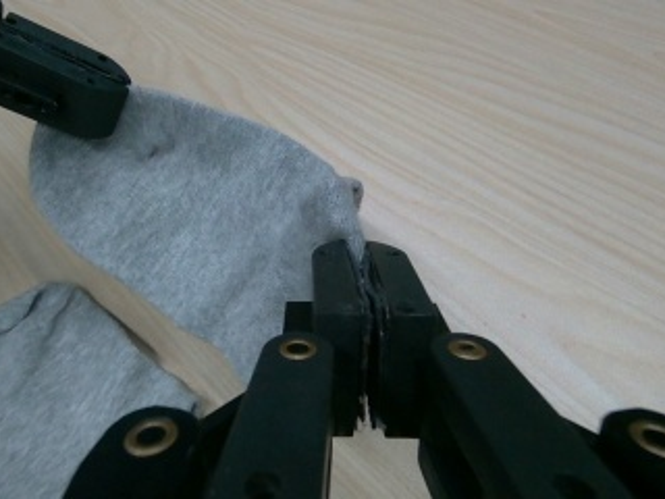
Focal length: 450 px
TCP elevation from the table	8 cm
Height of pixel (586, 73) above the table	0 cm
